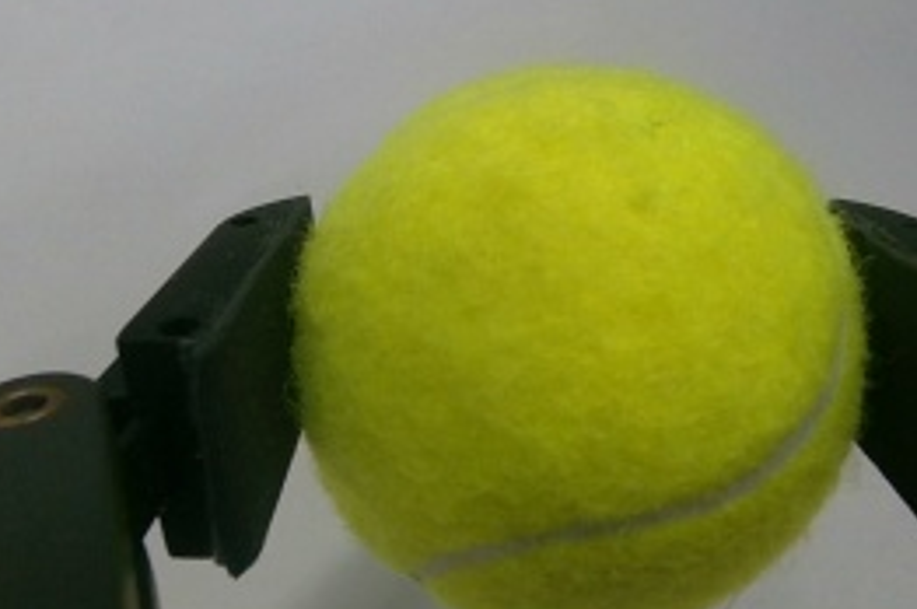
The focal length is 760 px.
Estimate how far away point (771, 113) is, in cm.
25.3
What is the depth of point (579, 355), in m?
0.08
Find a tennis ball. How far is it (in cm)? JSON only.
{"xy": [575, 348], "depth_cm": 7.7}
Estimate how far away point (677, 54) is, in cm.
25.8
